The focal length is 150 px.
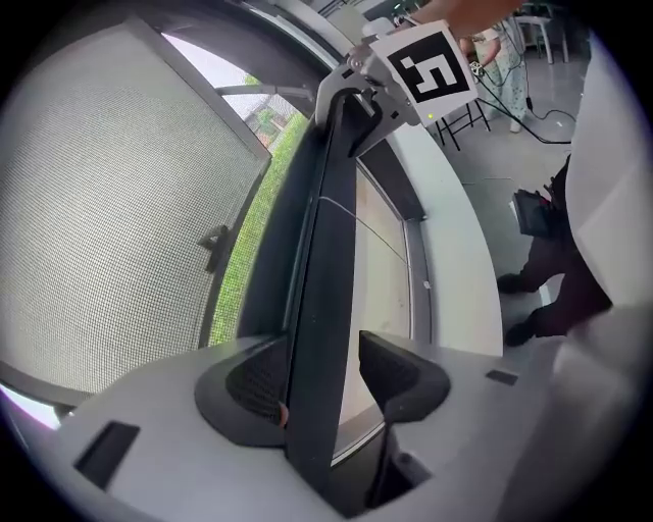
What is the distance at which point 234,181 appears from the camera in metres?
0.400

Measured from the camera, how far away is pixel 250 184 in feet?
1.396

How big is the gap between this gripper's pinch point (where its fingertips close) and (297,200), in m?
0.107

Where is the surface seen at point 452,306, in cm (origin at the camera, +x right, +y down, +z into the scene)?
(53.5, 19.7, 52.5)

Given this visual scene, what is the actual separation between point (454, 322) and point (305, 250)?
0.717 m

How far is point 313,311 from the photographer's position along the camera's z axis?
0.110 m

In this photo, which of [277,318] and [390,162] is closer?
[277,318]

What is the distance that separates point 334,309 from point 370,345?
4.9 centimetres

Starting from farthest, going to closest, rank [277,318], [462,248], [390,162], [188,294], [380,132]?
[462,248]
[390,162]
[188,294]
[380,132]
[277,318]

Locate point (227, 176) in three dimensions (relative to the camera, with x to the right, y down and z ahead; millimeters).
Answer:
(-292, -247, 382)

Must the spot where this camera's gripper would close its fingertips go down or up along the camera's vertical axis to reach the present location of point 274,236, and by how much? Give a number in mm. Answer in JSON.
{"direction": "up", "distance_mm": 70}

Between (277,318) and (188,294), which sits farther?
(188,294)

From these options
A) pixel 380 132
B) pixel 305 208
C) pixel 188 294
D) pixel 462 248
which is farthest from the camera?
pixel 462 248

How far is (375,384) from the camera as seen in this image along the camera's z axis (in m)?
0.072

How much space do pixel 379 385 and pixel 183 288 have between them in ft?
1.342

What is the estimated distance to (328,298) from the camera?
121mm

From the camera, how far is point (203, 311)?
0.293 meters

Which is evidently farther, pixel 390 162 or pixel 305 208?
pixel 390 162

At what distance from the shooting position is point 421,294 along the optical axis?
23.58 inches

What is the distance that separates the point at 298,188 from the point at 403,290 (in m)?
0.710

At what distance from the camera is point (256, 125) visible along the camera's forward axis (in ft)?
1.280

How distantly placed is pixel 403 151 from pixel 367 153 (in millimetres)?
885

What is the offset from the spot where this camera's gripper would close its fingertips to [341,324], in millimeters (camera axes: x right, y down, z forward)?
(6, 4, 18)

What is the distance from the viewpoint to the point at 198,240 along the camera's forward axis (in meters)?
0.313

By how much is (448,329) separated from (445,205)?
0.620 m

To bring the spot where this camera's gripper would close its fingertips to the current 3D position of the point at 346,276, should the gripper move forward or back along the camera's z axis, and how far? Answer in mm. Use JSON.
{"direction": "forward", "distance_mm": 30}

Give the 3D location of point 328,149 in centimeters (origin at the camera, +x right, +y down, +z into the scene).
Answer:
(0.3, -12.2, 14.9)
